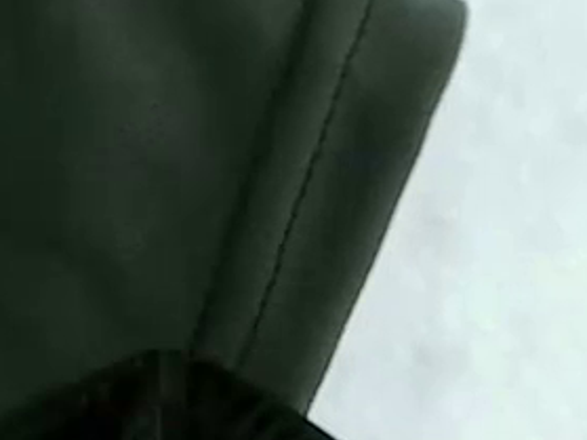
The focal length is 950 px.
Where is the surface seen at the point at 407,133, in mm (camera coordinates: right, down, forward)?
(15, -11, 125)

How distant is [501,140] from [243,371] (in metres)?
0.046

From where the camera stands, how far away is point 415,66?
0.124m

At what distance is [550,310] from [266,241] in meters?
0.039

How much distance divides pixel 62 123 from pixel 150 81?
0.50 inches

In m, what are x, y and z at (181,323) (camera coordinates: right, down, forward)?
(-0.015, 0.014, 0.125)

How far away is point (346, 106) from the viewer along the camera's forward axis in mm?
124

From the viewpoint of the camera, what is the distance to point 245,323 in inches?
4.92

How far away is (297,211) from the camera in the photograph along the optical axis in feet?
0.406

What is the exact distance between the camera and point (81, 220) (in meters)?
0.123

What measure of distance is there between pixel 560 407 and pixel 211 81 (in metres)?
0.064

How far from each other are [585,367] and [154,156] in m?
0.064

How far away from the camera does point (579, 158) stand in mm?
128

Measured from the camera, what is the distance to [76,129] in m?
0.121

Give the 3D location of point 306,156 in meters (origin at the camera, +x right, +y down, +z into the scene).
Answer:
(0.002, -0.008, 0.123)

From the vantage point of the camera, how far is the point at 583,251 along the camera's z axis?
12.9 cm

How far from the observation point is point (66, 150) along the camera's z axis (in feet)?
0.398

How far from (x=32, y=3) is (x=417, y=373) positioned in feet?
0.228
